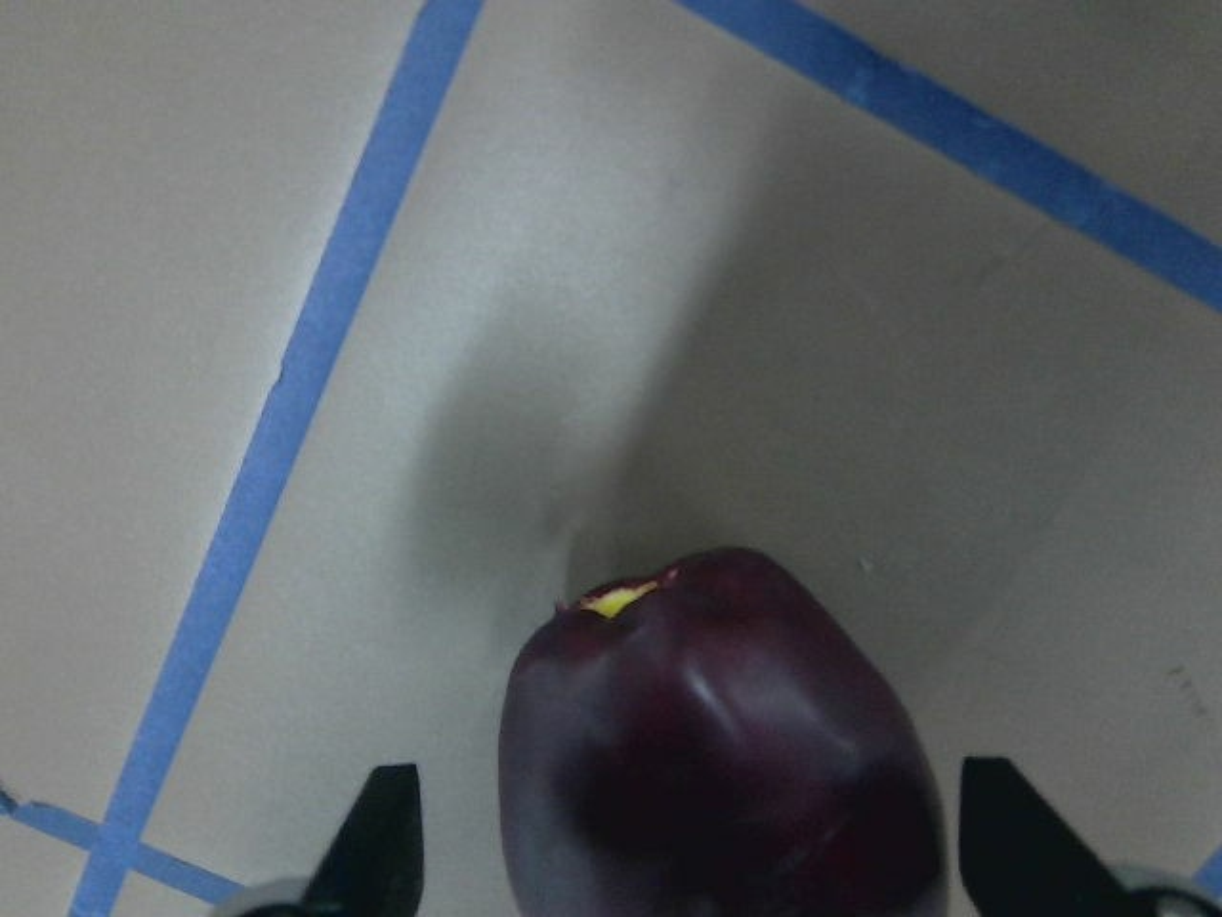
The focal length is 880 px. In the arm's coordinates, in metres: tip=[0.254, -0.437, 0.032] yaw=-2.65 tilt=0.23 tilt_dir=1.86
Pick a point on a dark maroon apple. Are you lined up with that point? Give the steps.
Dark maroon apple: at (711, 759)
Going straight down, the gripper lands at: (684, 778)
Error right in the picture ≈ 0.005 m
Error up in the picture ≈ 0.007 m
Picture right, in the arm's axes = (cos(yaw), sin(yaw)) = (cos(-2.65), sin(-2.65)) = (-0.882, -0.472)
Picture up, in the arm's axes = (-sin(yaw), cos(yaw)) = (0.472, -0.882)
Move = error right * picture right + error up * picture up = 0.005 * (-0.882, -0.472) + 0.007 * (0.472, -0.882) = (-0.001, -0.009) m
New position = tip + move = (0.254, -0.437) + (-0.001, -0.009) = (0.253, -0.446) m
Length of the move = sqrt((-0.001)^2 + (-0.009)^2) = 0.009 m
Lined up (within 0.02 m)? 0.009 < 0.02, so yes
